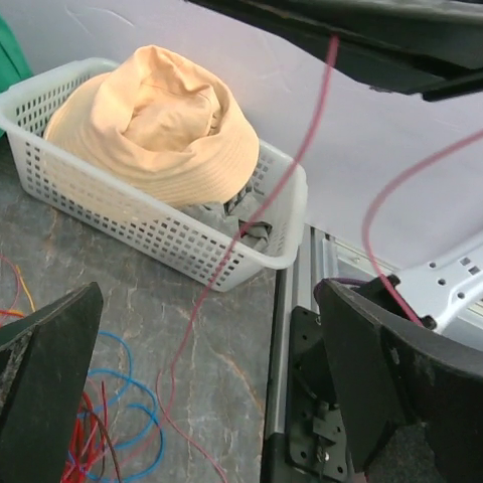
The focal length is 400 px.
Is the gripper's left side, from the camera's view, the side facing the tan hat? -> yes
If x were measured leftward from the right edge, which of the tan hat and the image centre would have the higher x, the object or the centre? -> the object
